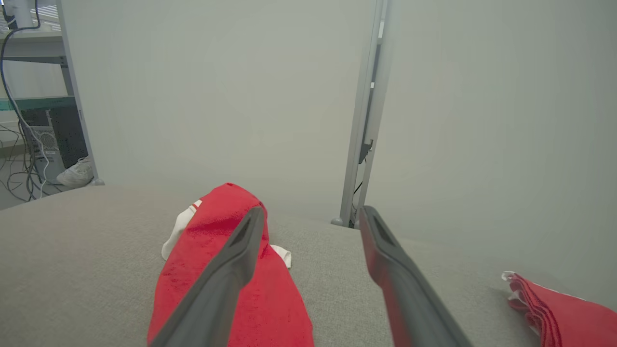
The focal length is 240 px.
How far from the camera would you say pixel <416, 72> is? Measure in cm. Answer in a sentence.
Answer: In this image, the depth of pixel <416, 72> is roughly 59.1 cm.
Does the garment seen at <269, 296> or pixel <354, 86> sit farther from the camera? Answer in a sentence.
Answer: Of the garment seen at <269, 296> and pixel <354, 86>, the one sitting further away is pixel <354, 86>.
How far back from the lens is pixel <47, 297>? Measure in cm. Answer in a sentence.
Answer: Pixel <47, 297> lies at roughly 24.8 cm from the camera.
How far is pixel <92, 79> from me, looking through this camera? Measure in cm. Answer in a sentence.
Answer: The distance between the lens and pixel <92, 79> is 78.6 cm.
